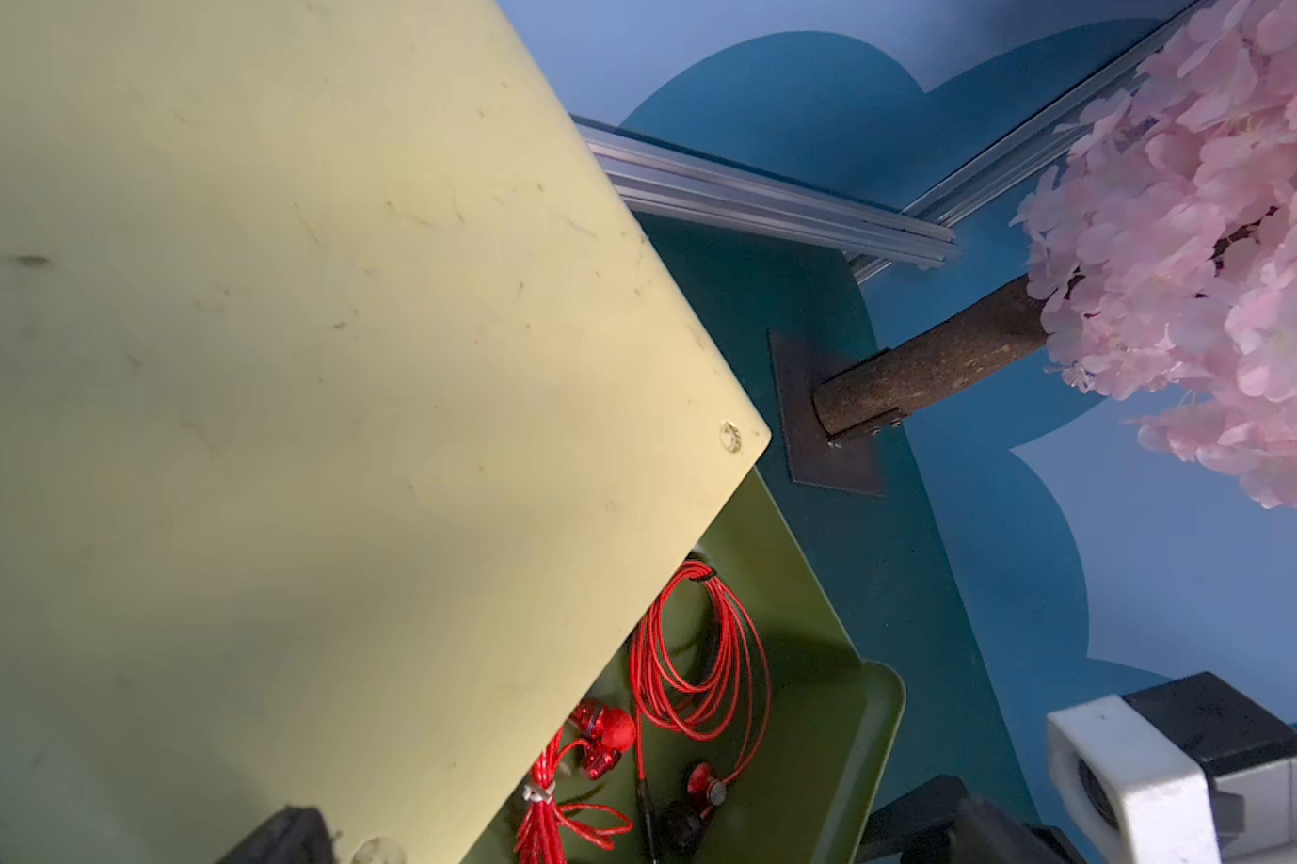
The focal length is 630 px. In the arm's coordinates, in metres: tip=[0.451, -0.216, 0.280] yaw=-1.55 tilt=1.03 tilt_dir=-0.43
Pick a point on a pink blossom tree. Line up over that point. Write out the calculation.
Pink blossom tree: at (1290, 228)
Going straight down, the gripper lands at: (516, 783)
Error right in the image ≈ 0.318 m
Error up in the image ≈ 0.211 m
Image right, in the arm's axes = (cos(yaw), sin(yaw)) = (cos(-1.55), sin(-1.55)) = (0.021, -1.000)
Image up, in the arm's axes = (-sin(yaw), cos(yaw)) = (1.000, 0.021)
Move = error right * image right + error up * image up = 0.318 * (0.021, -1.000) + 0.211 * (1.000, 0.021) = (0.218, -0.314) m
New position = tip + move = (0.451, -0.216) + (0.218, -0.314) = (0.669, -0.530) m
Length of the move = sqrt(0.218^2 + (-0.314)^2) = 0.382 m
Already lined up (within 0.02 m)? 0.382 >= 0.02, so no
